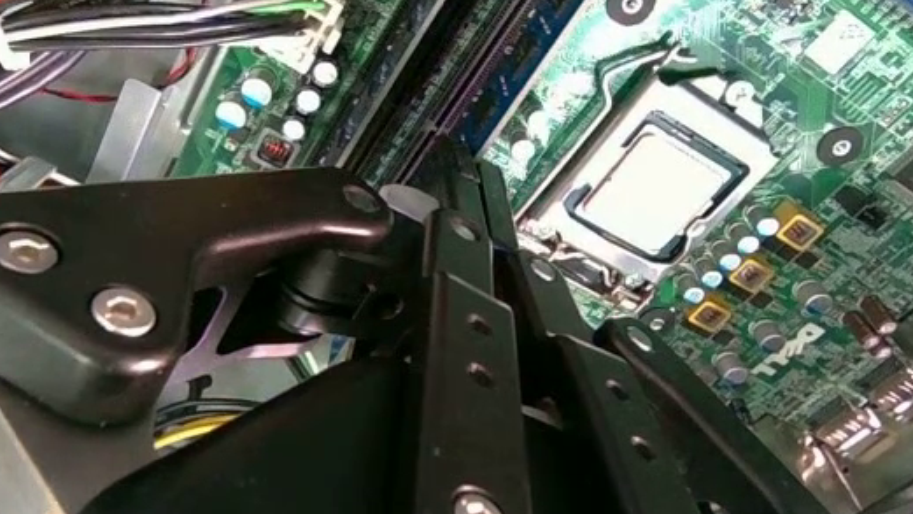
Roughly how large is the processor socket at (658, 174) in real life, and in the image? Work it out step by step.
Real span ≈ 5.6 cm
Opposite edges: (591, 256), (721, 100)
Apparent span = √((721 - 591)² + (256 - 100)²) = 203 px
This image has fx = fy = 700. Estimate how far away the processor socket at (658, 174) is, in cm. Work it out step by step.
Depth = focal length · real span / apparent span = 700 · 5.6 / 203 = 19.3 cm
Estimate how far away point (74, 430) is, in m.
0.072
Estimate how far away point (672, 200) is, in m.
0.194
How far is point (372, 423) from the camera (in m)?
0.081
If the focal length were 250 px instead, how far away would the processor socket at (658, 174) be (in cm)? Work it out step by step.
Depth = focal length · real span / apparent span = 250 · 5.6 / 203 = 6.9 cm
